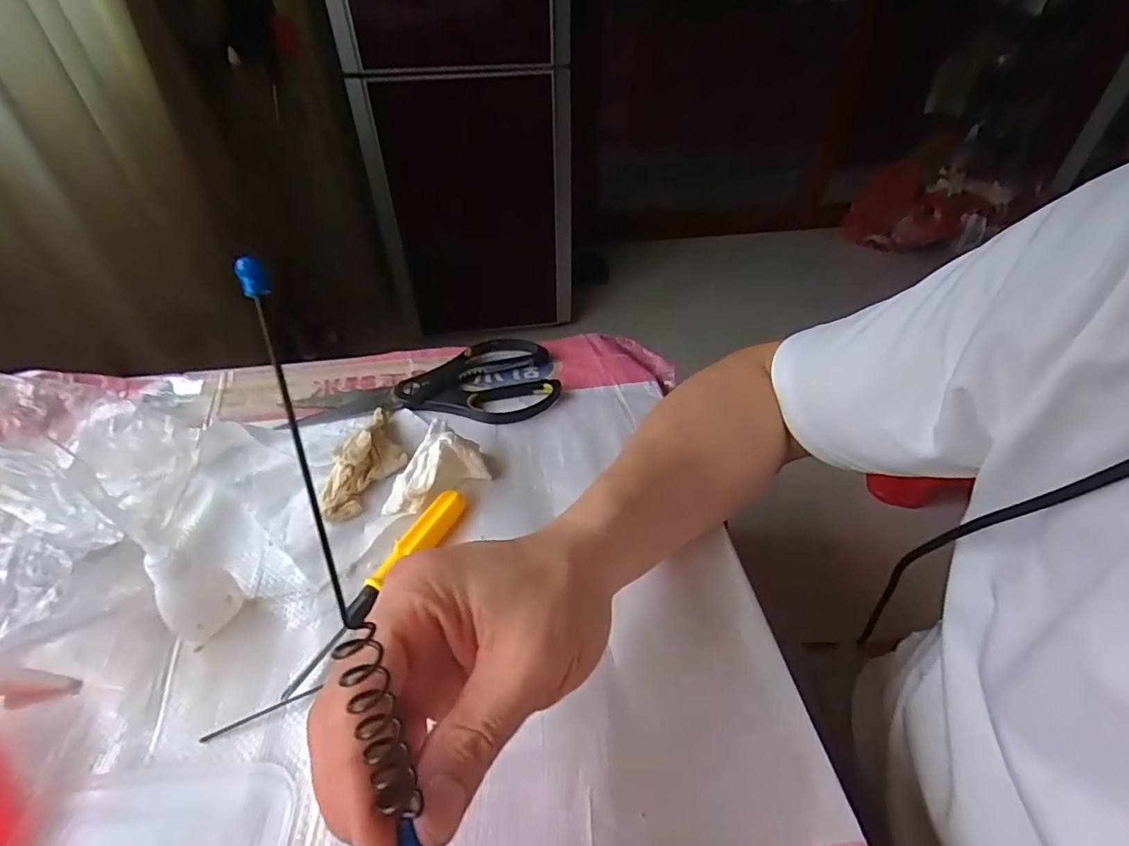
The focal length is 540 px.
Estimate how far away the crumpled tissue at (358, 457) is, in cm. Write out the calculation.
Edge pixels: (395, 431), (321, 509)
Physical size ≈ 7.6 cm
Size in pixels = sqrt((395 - 321)^2 + (509 - 431)^2) = 108 px
Distance = focal length * physical size / size in pixels = 540 * 7.6 / 108 = 38.0 cm
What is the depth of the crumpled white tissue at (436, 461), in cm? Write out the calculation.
Edge pixels: (445, 421), (384, 515)
Physical size ≈ 7.6 cm
Size in pixels = sqrt((445 - 384)^2 + (515 - 421)^2) = 112 px
Distance = focal length * physical size / size in pixels = 540 * 7.6 / 112 = 36.6 cm
